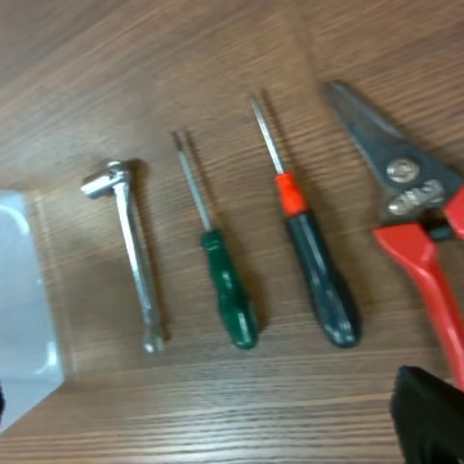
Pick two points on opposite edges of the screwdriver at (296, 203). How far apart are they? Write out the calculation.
Physical size ≈ 14.5 cm
Edges: (258, 96), (349, 347)
Size in pixels = √((349 − 258)² + (347 − 96)²) = 267 px
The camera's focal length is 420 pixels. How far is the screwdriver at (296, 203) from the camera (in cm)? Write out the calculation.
Distance = focal length × physical size ÷ size in pixels = 420 × 14.5 ÷ 267 = 22.8 cm
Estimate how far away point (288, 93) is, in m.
0.230
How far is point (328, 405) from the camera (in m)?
0.246
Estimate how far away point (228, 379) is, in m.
0.273
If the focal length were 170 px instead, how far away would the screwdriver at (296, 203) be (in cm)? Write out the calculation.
Distance = focal length × physical size ÷ size in pixels = 170 × 14.5 ÷ 267 = 9.2 cm
